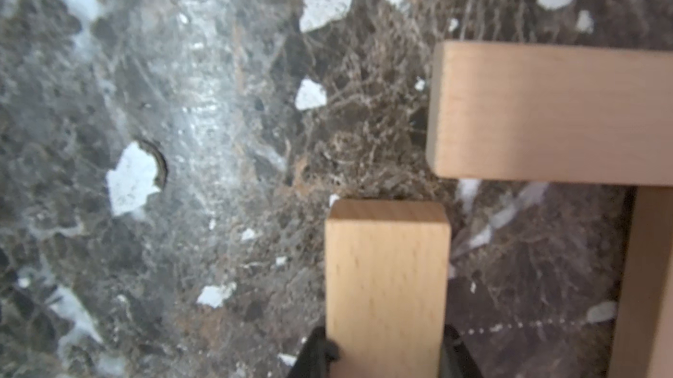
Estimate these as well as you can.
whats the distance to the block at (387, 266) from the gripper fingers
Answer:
Around 3.2 cm to the block at (387, 266).
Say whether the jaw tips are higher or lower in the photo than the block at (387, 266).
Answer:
The jaw tips are lower in the photo.
